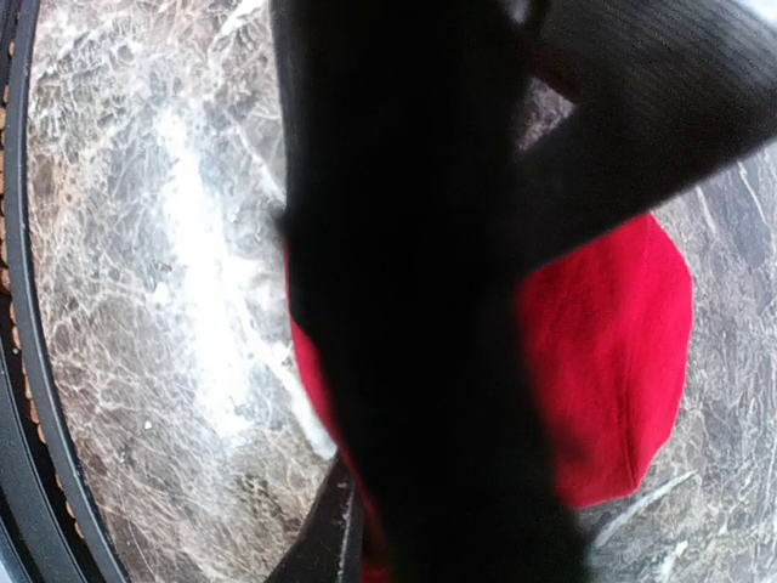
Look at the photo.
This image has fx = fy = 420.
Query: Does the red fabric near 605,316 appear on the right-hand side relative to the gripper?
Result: yes
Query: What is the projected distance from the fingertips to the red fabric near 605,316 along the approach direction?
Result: approx. 2.6 cm
